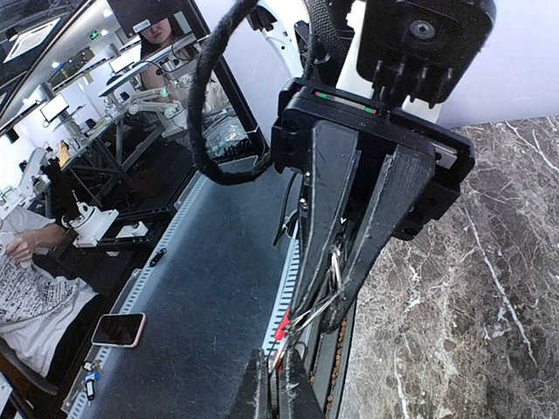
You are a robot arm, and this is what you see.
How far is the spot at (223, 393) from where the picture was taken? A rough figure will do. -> About 14 inches.
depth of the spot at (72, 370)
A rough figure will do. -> About 19 inches.
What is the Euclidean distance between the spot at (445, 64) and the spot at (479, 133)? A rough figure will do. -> About 24 inches.
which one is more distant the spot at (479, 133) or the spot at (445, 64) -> The spot at (479, 133).
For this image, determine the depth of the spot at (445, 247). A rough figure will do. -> About 16 inches.
